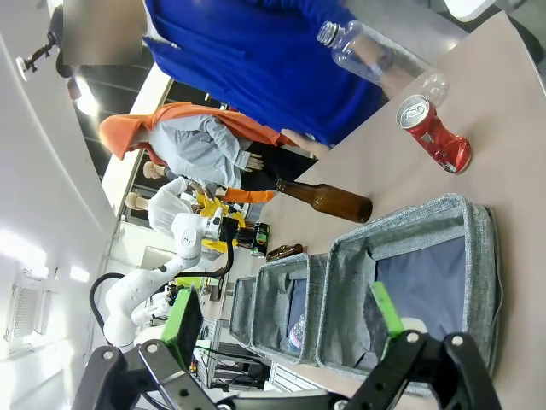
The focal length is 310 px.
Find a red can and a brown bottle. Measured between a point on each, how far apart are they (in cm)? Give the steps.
Red can: at (448, 149), depth ≈ 36.7 cm
Brown bottle: at (338, 202), depth ≈ 56.4 cm
Offset across the image ≈ 13.5 cm
Depth offset = 56.4 - 36.7 = 19.7 cm
Distance = sqrt(offset across the image^2 + depth offset^2) = sqrt(13.5^2 + 19.7^2) = 23.9 cm
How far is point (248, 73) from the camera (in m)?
0.719
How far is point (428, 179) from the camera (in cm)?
45.2
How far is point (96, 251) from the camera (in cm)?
465.0
